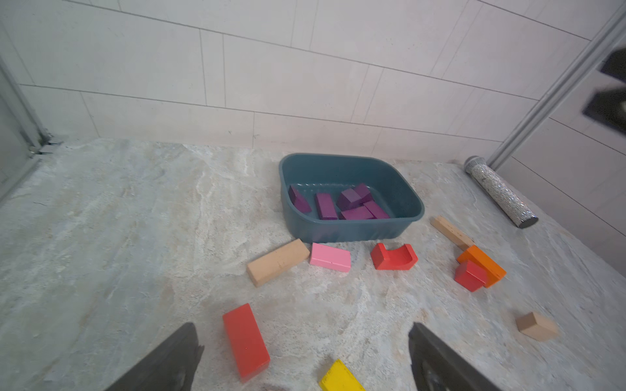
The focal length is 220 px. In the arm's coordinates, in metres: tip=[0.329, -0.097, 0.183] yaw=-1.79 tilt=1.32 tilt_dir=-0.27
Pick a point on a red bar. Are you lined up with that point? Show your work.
Red bar: pixel (245, 340)
Spot straight below the gripper: below the image
Offset right in the image ≈ -0.034 m
Offset up in the image ≈ 0.041 m
Image right, in the arm's axes = (cos(yaw), sin(yaw)) = (cos(-1.79), sin(-1.79)) = (-0.217, -0.976)
Image up, in the arm's axes = (-sin(yaw), cos(yaw)) = (0.976, -0.217)
Move = offset right * image right + offset up * image up = -0.034 * (-0.217, -0.976) + 0.041 * (0.976, -0.217) = (0.047, 0.024) m
Target = tip + move = (0.329, -0.097) + (0.047, 0.024) = (0.376, -0.073) m
Length of the move = sqrt(0.047^2 + 0.024^2) = 0.053 m
Lined up (within 0.02 m)? 0.053 >= 0.02, so no
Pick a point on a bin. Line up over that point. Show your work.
Bin: pixel (351, 232)
Spot straight below the gripper: below the image
Offset right in the image ≈ 0.095 m
Offset up in the image ≈ 0.178 m
Image right, in the arm's axes = (cos(yaw), sin(yaw)) = (cos(-1.79), sin(-1.79)) = (-0.217, -0.976)
Image up, in the arm's axes = (-sin(yaw), cos(yaw)) = (0.976, -0.217)
Move = offset right * image right + offset up * image up = 0.095 * (-0.217, -0.976) + 0.178 * (0.976, -0.217) = (0.153, -0.131) m
Target = tip + move = (0.329, -0.097) + (0.153, -0.131) = (0.482, -0.228) m
Length of the move = sqrt(0.153^2 + (-0.131)^2) = 0.201 m
Already lined up (within 0.02 m)? 0.201 >= 0.02, so no
